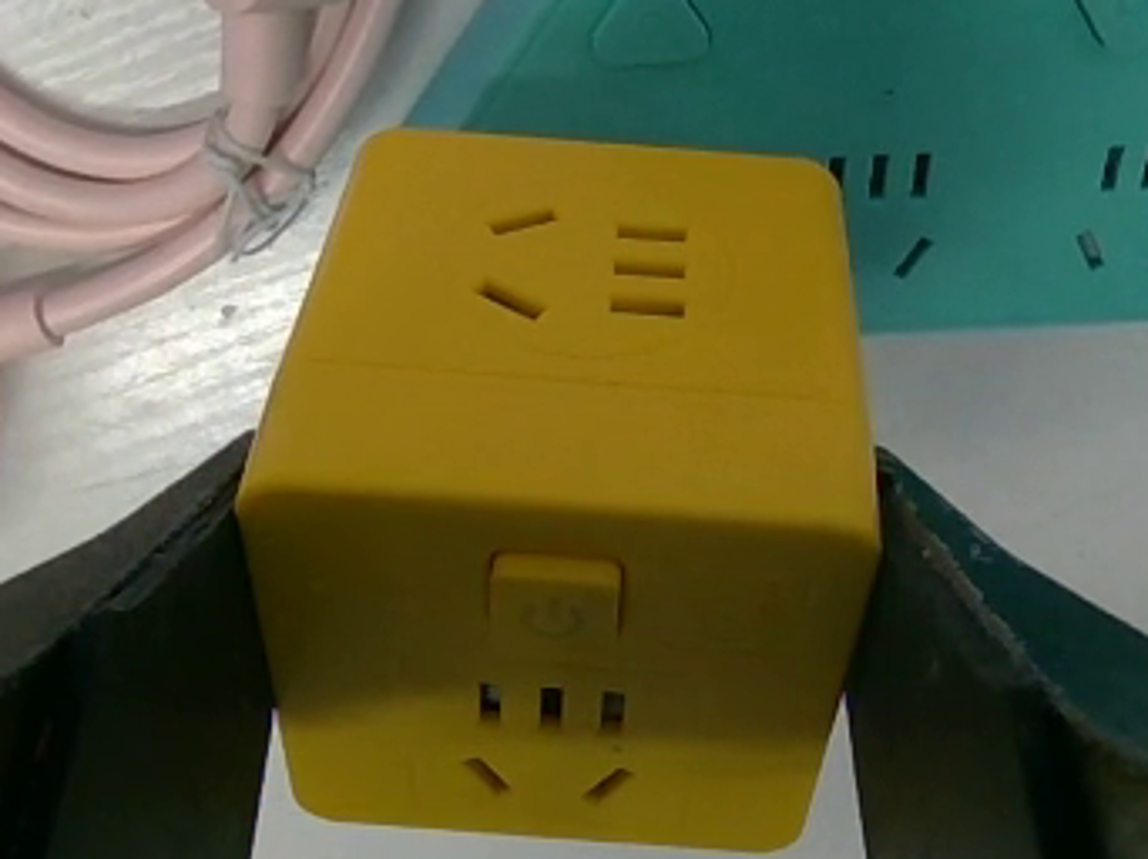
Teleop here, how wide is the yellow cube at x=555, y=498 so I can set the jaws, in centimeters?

5.6

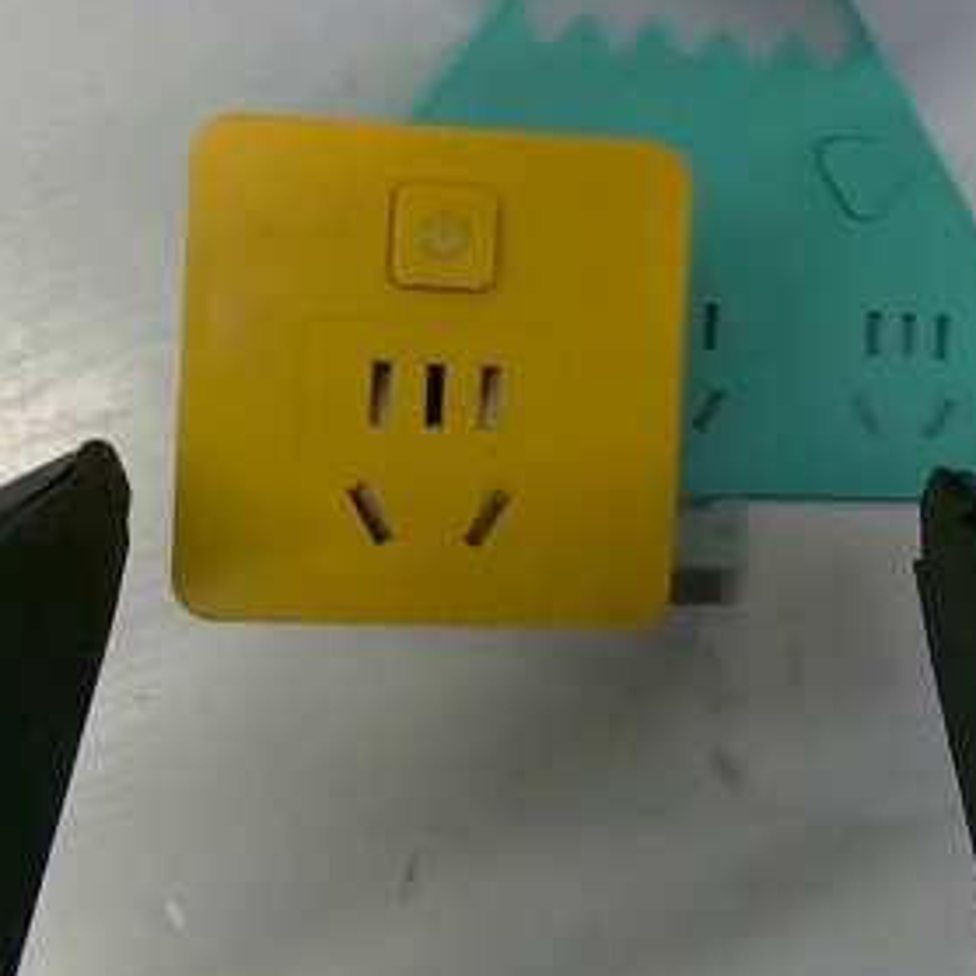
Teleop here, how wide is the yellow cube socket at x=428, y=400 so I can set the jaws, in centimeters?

5.8

